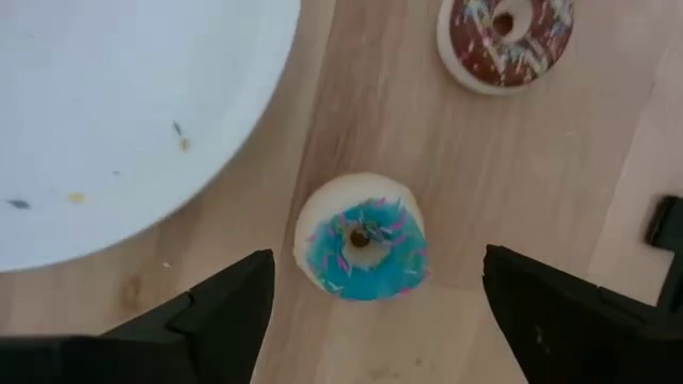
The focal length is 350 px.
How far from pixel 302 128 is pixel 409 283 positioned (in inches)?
2.76

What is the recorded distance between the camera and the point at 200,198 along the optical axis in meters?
0.129

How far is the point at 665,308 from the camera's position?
17.2cm

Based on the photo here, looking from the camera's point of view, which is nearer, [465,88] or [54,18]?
[54,18]

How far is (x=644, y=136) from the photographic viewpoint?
15.3 cm

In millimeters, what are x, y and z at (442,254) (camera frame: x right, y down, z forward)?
(42, 25, 148)

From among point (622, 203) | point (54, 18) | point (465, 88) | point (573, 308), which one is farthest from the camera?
point (622, 203)

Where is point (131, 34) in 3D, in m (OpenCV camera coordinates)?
(-0.068, -0.052, 0.110)

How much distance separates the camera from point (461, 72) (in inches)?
4.88

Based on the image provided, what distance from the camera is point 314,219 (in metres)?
0.127

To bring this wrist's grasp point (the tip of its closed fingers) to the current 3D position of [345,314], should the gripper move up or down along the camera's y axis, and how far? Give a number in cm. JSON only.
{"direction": "down", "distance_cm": 3.1}

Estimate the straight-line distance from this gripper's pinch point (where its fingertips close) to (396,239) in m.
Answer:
0.019

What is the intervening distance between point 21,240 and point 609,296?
162mm

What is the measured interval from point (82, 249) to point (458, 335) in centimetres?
15.1

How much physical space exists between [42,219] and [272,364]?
99mm

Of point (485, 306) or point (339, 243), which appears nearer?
point (339, 243)

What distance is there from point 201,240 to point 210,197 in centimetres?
1.7

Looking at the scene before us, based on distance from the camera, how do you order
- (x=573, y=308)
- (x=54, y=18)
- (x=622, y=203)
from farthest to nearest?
(x=622, y=203)
(x=54, y=18)
(x=573, y=308)

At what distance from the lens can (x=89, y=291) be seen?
127 millimetres

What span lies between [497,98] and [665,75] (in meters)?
0.079

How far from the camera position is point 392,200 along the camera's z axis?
125 mm

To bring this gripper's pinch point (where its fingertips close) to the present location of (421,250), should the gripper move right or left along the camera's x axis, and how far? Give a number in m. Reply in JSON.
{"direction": "right", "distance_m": 0.018}

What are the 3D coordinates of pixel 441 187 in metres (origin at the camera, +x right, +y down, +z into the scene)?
(0.040, -0.003, 0.143)

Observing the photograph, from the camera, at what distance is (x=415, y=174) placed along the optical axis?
140 mm

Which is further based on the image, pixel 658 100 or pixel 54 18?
pixel 658 100

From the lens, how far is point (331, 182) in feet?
0.439

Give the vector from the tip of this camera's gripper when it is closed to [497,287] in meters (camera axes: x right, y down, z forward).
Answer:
(0.033, 0.007, -0.013)
